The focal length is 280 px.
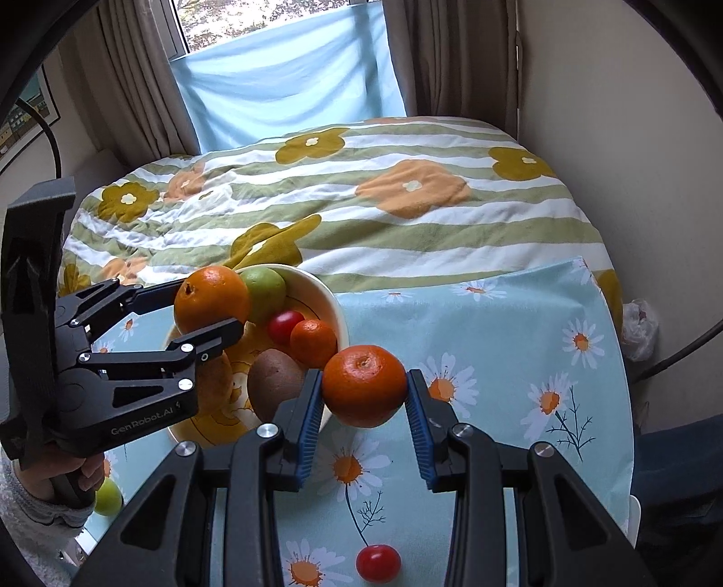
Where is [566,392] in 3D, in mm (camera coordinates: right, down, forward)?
(179, 74, 187)

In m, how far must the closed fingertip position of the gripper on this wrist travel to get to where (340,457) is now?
0.103

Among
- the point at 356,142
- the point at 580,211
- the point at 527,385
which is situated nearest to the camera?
the point at 527,385

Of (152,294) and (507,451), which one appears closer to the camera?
(507,451)

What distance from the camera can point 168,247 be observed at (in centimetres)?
72.3

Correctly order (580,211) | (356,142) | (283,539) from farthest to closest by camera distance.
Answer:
(356,142)
(580,211)
(283,539)

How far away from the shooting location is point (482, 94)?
88.4cm

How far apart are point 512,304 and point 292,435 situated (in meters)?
0.243

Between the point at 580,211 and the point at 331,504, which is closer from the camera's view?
the point at 331,504

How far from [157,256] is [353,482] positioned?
905mm

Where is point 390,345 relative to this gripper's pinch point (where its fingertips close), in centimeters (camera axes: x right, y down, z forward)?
(2.3, -0.5, 11.1)

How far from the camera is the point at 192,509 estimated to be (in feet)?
0.144

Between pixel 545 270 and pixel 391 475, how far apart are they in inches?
10.38

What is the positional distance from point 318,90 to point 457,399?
1.437 meters

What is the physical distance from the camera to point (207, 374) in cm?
18.3

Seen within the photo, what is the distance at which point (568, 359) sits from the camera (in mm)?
202

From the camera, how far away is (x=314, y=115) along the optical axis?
1.140 m

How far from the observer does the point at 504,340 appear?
225mm

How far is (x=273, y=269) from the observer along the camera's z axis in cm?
26.4

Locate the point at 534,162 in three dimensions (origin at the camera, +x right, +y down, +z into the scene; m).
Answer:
(0.531, -0.451, 0.648)

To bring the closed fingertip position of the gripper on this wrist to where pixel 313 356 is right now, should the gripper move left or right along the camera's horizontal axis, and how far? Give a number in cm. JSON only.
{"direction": "left", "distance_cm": 3.9}

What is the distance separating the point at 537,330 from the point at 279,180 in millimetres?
810

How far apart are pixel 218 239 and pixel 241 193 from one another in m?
0.205

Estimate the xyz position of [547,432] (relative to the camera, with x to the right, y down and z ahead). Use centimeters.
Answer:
(15.1, 10.1, 17.4)

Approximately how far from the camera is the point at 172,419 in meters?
0.098

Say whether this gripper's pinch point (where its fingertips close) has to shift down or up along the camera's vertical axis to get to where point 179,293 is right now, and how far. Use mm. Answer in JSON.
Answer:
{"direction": "up", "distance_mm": 47}

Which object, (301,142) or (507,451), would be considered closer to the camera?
(507,451)
